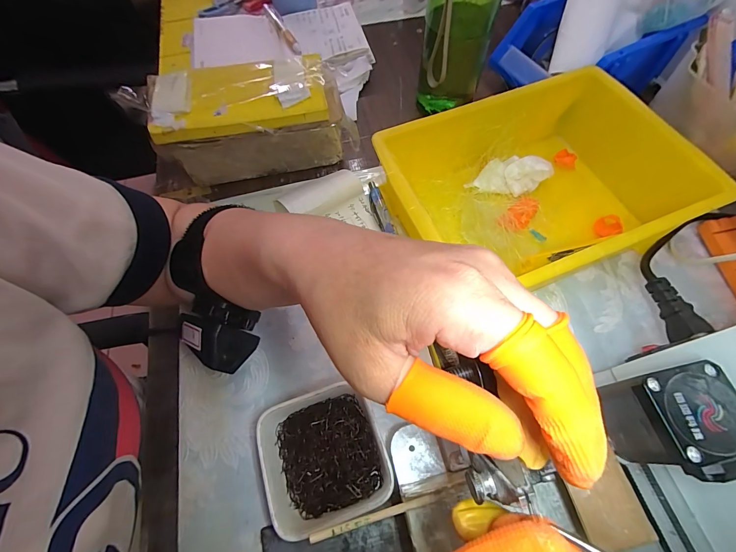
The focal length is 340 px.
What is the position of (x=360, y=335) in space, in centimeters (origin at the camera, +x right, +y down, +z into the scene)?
(-0.3, 2.0, 11.3)

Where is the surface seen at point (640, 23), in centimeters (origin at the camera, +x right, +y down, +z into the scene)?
(29.0, -26.8, 36.2)

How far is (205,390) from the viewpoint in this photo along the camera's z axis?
0.277 metres

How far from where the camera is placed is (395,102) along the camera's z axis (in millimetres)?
447

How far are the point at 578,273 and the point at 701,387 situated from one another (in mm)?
162

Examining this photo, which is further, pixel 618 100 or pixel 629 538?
pixel 618 100

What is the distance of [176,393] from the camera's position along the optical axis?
278mm

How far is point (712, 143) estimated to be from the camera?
0.301 meters

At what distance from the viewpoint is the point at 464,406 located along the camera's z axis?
107 mm

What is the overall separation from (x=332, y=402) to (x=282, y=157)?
0.827 ft

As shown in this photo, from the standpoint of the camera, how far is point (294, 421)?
25.0 centimetres

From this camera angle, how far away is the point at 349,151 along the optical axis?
414 millimetres

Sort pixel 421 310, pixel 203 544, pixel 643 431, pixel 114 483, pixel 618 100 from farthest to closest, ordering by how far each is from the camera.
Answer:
pixel 618 100
pixel 203 544
pixel 114 483
pixel 643 431
pixel 421 310

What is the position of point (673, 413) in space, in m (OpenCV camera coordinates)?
(0.144, 0.065, 0.160)

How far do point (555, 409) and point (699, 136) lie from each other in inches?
14.53

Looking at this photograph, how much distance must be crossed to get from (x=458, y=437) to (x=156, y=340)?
0.287 meters

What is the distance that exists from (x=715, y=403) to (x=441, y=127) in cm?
26.6

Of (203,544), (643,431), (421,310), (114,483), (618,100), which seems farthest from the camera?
(618,100)

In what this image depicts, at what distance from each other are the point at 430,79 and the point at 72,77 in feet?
2.041

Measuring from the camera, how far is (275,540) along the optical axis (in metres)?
0.226

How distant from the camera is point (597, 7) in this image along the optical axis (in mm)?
353

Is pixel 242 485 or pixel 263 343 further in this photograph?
pixel 263 343

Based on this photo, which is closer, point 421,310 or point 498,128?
point 421,310
